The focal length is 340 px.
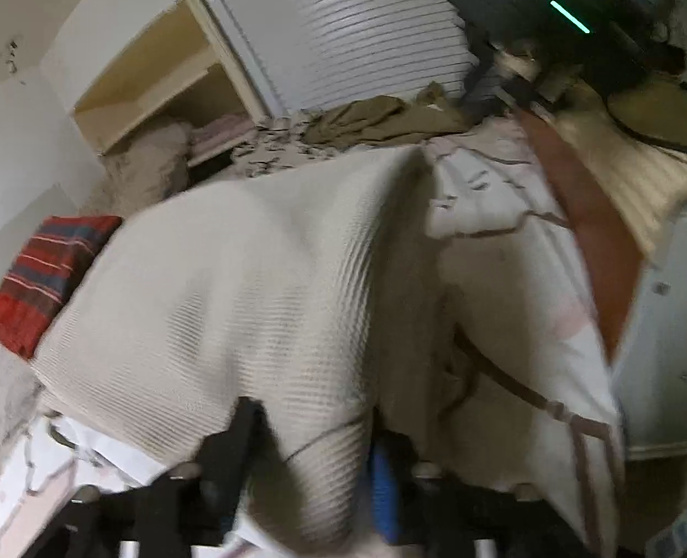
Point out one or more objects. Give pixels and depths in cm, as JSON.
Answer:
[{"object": "dark-printed cloth", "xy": [276, 149], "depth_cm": 84.0}, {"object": "cream knit garment", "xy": [221, 296], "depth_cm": 15.7}]

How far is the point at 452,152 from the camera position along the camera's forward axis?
20.66 inches

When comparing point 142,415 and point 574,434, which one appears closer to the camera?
point 142,415

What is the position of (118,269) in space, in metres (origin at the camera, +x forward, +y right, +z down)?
(0.216, -0.168, -0.011)

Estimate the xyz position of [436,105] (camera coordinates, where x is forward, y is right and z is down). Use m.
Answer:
(0.693, 0.222, -0.403)

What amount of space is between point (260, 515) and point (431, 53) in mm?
947

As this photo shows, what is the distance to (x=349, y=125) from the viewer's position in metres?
0.757

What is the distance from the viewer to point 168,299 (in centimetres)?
16.9

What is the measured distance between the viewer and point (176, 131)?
113.1 cm

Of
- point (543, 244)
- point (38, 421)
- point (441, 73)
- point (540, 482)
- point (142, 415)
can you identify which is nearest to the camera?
point (142, 415)

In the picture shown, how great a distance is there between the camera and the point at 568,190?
30.3cm

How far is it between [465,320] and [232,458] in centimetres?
23.7

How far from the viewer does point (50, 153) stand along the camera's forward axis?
927 mm

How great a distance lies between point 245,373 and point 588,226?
0.310 meters

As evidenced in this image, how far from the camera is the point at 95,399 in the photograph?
13.9 cm

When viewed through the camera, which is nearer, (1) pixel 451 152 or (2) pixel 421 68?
(1) pixel 451 152

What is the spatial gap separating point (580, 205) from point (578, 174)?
0.167 feet

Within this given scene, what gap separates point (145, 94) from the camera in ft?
4.055
